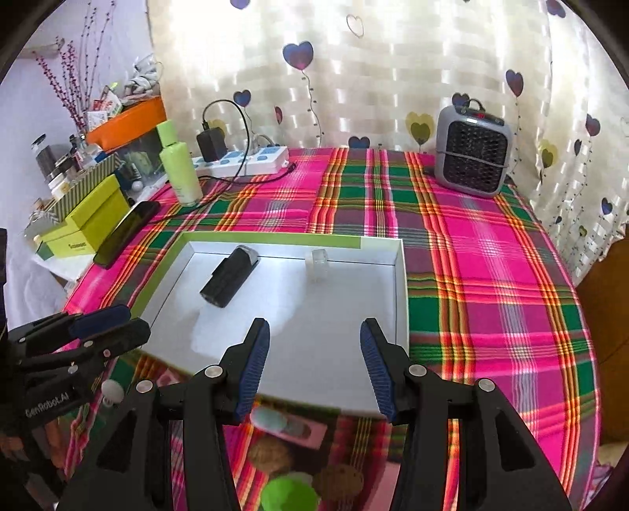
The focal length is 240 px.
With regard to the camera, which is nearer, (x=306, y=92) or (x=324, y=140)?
(x=306, y=92)

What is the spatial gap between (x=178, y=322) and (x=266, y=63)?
1.688ft

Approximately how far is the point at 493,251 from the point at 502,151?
151mm

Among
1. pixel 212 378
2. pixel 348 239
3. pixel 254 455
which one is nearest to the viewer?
pixel 212 378

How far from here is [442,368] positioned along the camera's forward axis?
156 mm

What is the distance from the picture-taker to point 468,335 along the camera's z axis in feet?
0.56

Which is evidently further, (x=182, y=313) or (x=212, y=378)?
(x=182, y=313)

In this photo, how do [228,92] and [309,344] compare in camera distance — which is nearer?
[309,344]

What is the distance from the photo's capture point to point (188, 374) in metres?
0.17

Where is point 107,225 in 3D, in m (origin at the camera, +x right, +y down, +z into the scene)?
(-0.423, -0.078, 0.361)

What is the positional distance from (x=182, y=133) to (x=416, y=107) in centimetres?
56.5

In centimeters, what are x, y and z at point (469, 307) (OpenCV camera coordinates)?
(14.7, 4.0, 18.9)

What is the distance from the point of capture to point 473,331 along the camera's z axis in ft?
0.57

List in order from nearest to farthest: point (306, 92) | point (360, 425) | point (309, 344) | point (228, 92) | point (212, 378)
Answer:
point (212, 378)
point (360, 425)
point (309, 344)
point (306, 92)
point (228, 92)

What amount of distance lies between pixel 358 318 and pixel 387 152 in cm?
36.7

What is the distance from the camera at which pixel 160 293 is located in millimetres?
223

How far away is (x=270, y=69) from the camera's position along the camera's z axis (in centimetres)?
38.6

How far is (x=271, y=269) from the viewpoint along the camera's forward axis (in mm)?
246

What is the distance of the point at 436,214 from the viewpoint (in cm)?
28.3

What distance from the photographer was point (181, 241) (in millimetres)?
255

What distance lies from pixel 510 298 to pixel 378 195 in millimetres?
219

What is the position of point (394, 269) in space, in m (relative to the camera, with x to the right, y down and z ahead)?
(0.079, 0.006, 0.227)
